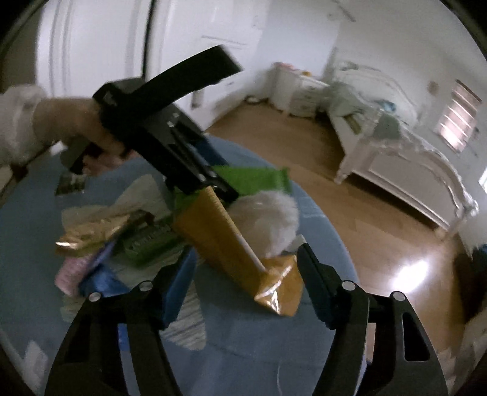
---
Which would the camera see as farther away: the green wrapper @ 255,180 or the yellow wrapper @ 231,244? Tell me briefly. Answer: It would be the green wrapper.
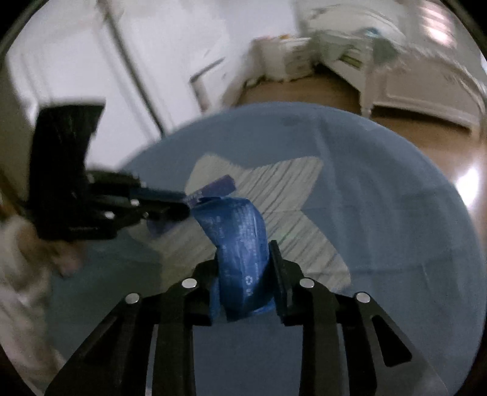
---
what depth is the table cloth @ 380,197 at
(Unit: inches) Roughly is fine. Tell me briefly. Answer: The table cloth @ 380,197 sits about 6 inches away.
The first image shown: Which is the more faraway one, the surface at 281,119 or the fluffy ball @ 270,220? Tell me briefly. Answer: The surface at 281,119 sits farther back.
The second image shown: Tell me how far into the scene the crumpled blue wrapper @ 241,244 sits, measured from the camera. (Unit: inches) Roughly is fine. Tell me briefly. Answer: Looks like 4 inches.
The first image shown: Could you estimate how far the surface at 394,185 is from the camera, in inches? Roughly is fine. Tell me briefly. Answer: Its depth is about 47 inches.
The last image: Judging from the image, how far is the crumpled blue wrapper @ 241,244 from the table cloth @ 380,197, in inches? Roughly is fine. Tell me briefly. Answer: About 5 inches.
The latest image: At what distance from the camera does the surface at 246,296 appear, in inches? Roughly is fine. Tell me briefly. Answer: Around 4 inches.
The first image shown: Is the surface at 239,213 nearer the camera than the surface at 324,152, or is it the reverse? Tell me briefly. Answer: The surface at 239,213 is closer.
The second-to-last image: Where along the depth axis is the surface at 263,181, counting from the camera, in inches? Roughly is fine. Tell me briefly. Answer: Approximately 8 inches.
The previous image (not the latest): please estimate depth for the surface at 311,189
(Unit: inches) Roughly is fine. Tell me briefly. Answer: It's 49 inches away.
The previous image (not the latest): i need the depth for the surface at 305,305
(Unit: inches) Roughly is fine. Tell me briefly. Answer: I'd say 6 inches.
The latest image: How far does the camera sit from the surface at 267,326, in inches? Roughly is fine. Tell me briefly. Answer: Roughly 4 inches from the viewpoint.
